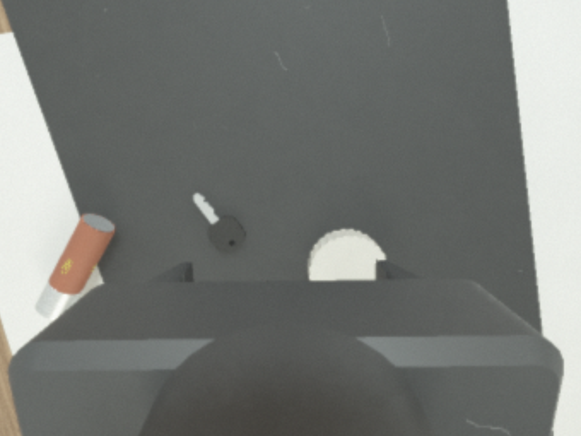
tool-frame up/down offset to the key at (x=221, y=228) (centimeters; use signs: + is up): 0.7
point (x=117, y=76) height off gripper centerline, wrist view (centimeters; positive means up): 9.9
the key at (x=221, y=228) offset from gripper (L/R) (centimeters; count right as positive): -4.0
